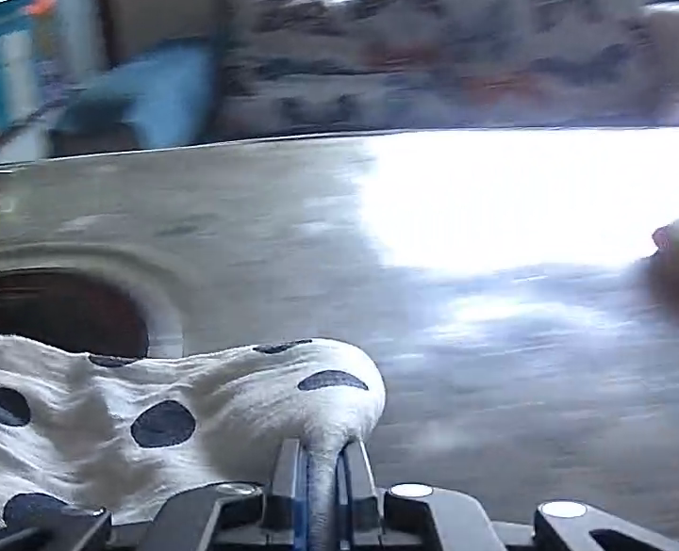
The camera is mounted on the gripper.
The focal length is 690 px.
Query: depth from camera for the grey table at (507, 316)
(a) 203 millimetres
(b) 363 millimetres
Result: b
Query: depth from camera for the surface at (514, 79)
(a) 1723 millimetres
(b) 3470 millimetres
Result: a
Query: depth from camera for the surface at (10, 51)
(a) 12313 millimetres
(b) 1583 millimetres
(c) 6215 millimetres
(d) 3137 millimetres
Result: d
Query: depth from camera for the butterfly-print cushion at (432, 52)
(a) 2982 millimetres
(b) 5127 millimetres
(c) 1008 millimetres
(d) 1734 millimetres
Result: d
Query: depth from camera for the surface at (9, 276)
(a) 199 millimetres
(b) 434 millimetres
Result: b
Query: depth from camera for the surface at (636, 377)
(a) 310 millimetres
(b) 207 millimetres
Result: a
